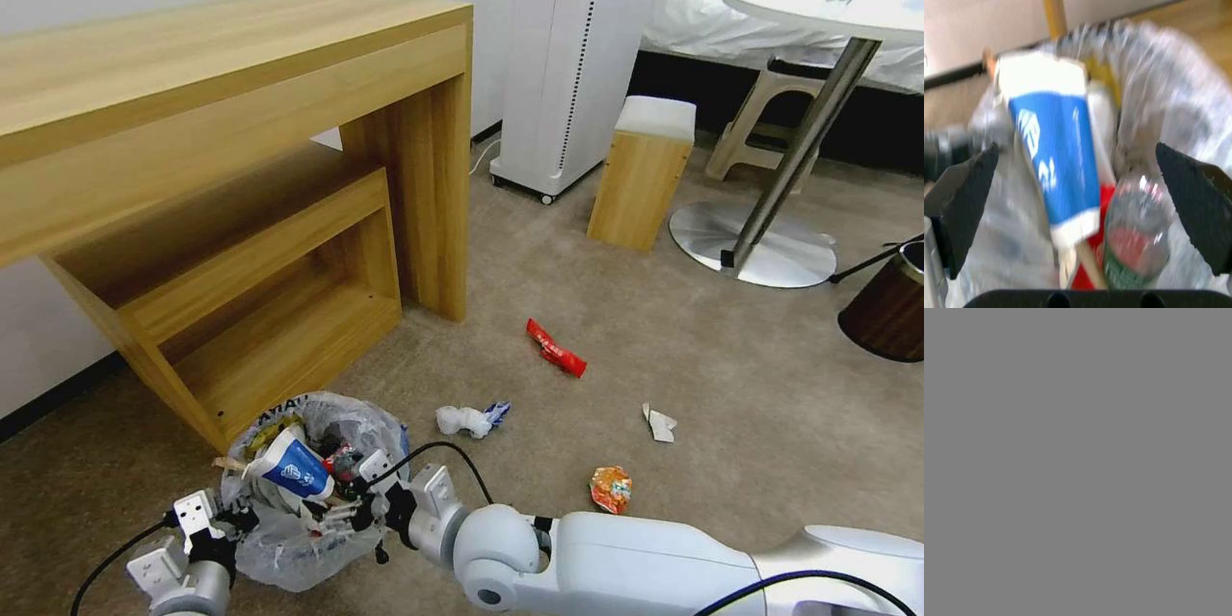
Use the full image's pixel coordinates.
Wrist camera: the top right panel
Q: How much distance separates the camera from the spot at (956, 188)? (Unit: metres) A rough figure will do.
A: 0.08 m
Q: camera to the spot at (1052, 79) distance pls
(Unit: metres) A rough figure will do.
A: 0.14 m
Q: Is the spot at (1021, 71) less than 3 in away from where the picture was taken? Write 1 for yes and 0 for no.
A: 0
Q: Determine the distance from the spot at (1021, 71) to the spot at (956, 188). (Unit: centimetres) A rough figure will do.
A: 7 cm
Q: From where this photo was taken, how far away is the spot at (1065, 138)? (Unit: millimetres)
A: 138 mm
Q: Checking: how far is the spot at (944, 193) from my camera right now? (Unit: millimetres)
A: 76 mm
